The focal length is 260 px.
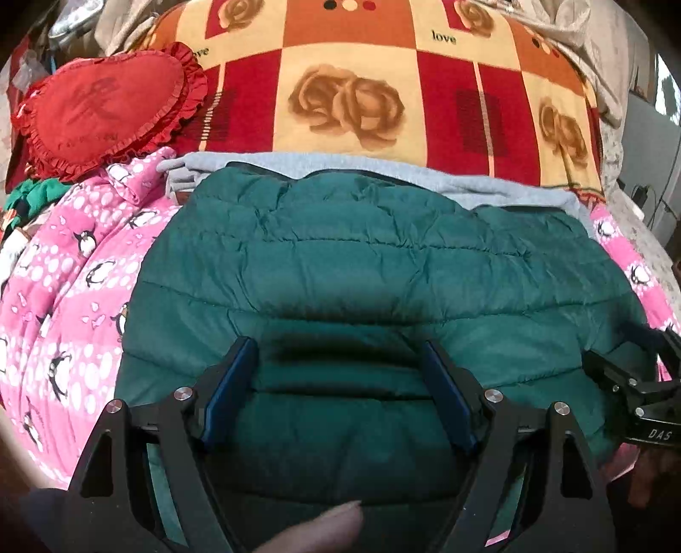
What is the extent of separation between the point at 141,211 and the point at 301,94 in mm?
345

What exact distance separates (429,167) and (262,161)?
283mm

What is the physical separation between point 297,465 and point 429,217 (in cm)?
14.8

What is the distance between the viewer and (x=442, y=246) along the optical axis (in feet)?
0.433

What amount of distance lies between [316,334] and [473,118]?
51.6cm

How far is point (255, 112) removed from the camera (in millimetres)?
388

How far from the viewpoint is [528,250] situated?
145 mm

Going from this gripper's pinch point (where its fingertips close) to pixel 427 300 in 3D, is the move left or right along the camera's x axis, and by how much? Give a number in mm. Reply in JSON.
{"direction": "right", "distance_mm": 40}

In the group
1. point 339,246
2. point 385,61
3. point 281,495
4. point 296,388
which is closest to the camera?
point 281,495

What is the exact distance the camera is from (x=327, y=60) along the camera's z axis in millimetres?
359

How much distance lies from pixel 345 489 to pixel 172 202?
0.464 meters

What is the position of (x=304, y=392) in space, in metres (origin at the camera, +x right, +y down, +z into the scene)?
(-0.013, 0.044, 0.094)

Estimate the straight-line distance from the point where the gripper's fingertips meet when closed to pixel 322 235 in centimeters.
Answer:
5.9

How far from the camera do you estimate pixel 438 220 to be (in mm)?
150

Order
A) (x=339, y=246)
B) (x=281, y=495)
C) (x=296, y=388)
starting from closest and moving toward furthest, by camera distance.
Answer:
(x=281, y=495) < (x=296, y=388) < (x=339, y=246)

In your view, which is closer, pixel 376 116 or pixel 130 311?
pixel 130 311

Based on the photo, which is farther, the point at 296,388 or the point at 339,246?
the point at 339,246

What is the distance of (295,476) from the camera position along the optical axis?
0.068 m

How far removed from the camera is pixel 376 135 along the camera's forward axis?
1.312 ft

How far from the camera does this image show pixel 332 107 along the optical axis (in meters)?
0.387

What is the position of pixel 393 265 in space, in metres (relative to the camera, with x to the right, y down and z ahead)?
(0.027, -0.006, 0.122)

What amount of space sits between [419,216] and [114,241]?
0.408m

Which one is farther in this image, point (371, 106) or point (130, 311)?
point (371, 106)

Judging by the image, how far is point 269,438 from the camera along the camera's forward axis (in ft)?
0.256

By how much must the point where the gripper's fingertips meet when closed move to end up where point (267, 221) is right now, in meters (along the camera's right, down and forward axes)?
(-0.041, -0.069, 0.018)

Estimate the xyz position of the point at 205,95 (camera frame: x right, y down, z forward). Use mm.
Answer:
(-270, -376, 390)

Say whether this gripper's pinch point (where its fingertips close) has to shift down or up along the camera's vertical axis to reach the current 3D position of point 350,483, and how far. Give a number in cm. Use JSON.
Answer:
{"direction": "down", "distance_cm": 3.2}
